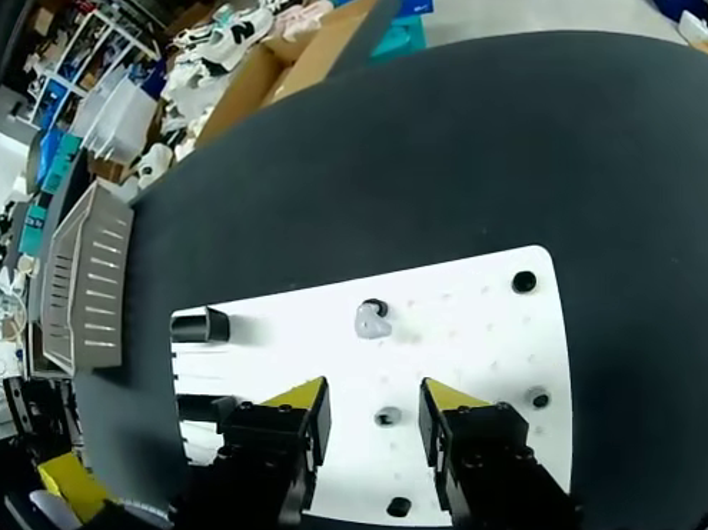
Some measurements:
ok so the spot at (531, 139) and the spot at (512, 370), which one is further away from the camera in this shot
The spot at (531, 139)
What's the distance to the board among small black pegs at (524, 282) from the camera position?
5.2 in
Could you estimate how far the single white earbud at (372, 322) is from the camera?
5.3 in
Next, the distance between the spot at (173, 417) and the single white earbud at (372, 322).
9.7 in
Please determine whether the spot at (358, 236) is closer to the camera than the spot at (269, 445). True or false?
False
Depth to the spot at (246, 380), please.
7.6 in
